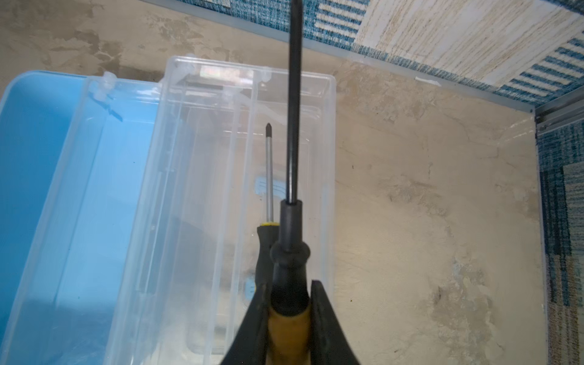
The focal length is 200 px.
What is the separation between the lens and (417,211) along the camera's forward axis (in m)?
0.277

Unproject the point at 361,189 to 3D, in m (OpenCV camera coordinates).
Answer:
(0.098, 0.012, 0.277)

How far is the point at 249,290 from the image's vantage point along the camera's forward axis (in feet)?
0.784

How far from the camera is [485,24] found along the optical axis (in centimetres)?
27.3

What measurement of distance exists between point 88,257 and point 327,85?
1.004ft

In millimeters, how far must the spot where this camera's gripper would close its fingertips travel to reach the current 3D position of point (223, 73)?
152

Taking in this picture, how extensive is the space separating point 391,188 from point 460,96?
0.195m

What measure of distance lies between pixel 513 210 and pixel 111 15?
64.2cm

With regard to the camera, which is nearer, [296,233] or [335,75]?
[296,233]

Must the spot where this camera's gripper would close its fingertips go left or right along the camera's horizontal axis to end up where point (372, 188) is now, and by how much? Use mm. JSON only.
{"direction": "right", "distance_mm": 114}

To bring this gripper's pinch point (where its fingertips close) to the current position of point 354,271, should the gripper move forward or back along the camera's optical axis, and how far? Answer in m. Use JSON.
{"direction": "forward", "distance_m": 0.159}

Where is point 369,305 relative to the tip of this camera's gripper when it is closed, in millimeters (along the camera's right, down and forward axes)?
(97, 90, 152)

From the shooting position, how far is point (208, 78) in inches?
6.38

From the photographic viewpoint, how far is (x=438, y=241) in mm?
270

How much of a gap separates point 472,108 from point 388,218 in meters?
0.224

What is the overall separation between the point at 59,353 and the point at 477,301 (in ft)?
1.553

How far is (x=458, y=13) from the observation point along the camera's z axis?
0.270m

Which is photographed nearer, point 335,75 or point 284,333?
point 284,333

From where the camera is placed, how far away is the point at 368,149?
0.955ft

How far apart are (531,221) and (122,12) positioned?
2.165 ft

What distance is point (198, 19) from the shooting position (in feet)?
1.045

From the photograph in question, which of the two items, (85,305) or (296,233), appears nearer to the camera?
(296,233)

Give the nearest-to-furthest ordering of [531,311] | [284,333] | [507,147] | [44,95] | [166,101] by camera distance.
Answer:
[284,333], [166,101], [44,95], [531,311], [507,147]

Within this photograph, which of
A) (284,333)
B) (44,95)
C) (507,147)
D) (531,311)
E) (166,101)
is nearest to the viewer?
(284,333)

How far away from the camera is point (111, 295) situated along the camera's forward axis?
0.226 m

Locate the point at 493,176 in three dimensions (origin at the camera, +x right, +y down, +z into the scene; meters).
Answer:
(0.298, -0.005, 0.299)

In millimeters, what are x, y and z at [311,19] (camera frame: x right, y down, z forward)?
(36, -238, 325)
